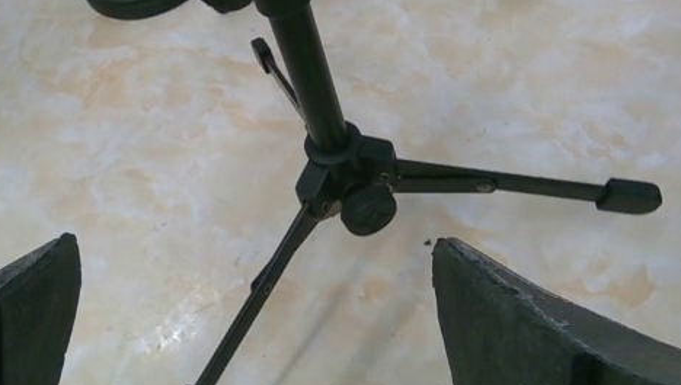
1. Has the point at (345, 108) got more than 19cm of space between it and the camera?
Yes.
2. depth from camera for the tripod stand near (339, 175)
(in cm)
24.2cm.
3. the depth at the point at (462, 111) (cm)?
34.6cm.
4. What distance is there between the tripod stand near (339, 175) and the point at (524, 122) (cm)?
13.7cm.
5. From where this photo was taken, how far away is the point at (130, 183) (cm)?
35.8cm.
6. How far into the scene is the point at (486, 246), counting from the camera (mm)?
310mm.
